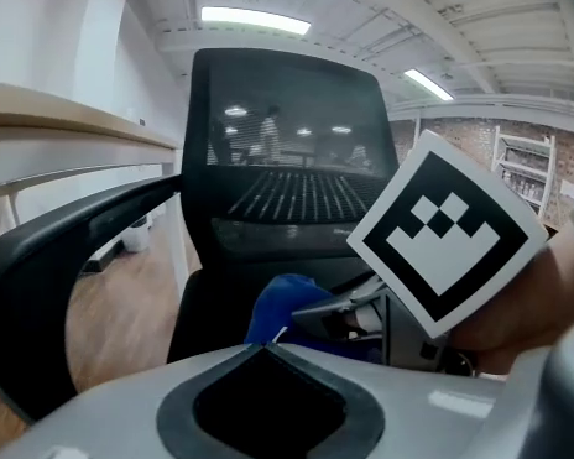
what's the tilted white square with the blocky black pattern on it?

It's a fiducial marker tag.

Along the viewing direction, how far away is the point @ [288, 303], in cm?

18.6

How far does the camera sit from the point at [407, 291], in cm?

7.4

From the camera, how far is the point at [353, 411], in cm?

4.2

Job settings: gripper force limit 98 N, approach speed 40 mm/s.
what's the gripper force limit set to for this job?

The gripper force limit is 98 N.

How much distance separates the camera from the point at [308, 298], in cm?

18.4

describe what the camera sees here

A wide-angle indoor view of a black mesh-backed office chair beside a desk, with a hand near a black-and-white marker and something blue on the seat.

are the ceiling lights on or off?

switched on

